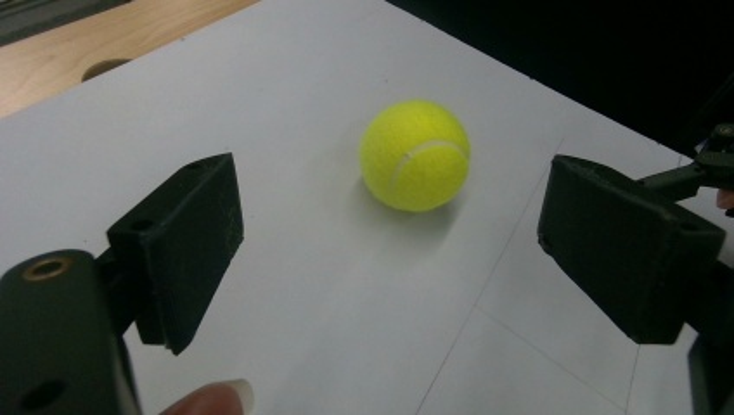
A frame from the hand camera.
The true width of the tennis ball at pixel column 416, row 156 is 61 mm.
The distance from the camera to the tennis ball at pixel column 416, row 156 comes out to 198 mm.
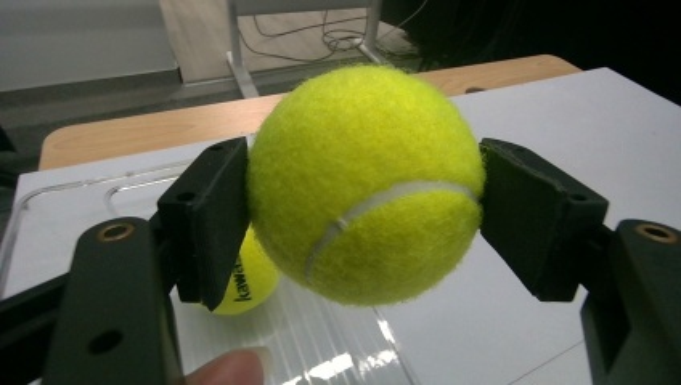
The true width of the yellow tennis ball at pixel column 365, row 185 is 56 mm.
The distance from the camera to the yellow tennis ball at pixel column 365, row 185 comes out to 66 mm.
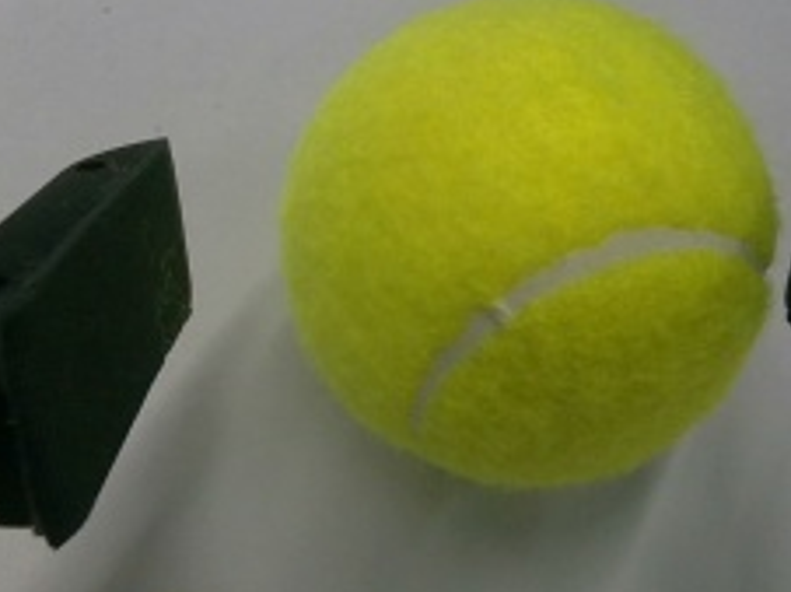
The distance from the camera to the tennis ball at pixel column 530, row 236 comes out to 77 mm.
